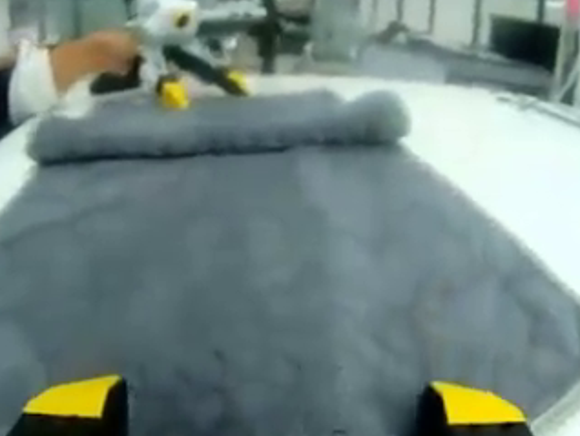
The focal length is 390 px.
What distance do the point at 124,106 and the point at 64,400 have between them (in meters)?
0.447

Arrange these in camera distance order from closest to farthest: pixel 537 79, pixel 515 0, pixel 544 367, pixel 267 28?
pixel 544 367 < pixel 267 28 < pixel 537 79 < pixel 515 0

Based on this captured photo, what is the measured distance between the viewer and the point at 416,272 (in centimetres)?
17.5

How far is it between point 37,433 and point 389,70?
8.746 ft

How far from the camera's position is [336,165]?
11.61 inches

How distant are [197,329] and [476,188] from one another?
0.798 feet

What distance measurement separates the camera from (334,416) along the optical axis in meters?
0.108

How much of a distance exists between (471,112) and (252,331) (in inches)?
22.01

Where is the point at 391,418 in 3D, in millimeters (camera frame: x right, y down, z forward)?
(33, 63, 107)

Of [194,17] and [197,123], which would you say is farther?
[194,17]

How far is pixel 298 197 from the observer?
0.786 feet

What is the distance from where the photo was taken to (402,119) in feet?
1.094

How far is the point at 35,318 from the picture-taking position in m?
0.132

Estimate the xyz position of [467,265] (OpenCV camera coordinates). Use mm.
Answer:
(90, 24, 181)

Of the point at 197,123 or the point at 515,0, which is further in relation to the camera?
the point at 515,0

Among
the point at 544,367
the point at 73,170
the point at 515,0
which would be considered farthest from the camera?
the point at 515,0

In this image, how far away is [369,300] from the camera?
0.518 feet

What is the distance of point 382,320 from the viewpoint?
0.147 meters

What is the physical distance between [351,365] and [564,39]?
282.8 cm

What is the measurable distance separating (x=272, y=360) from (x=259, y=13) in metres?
0.683

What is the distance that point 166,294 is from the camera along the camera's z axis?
154 millimetres

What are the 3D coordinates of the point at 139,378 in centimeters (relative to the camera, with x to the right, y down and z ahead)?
(-5.0, 5.5, 11.6)

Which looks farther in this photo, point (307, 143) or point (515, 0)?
point (515, 0)
